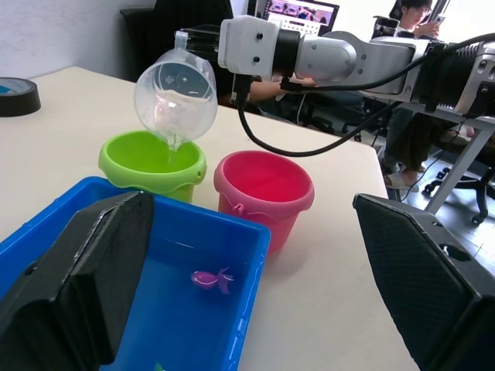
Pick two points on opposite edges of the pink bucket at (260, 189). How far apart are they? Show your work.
Real size ≈ 11.2 cm
Endpoints: (226, 156), (295, 223)
Size in the image = √((295 - 226)² + (223 - 156)²) = 96 px
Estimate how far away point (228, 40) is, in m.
0.287
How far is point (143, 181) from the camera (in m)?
0.301
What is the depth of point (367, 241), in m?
0.093
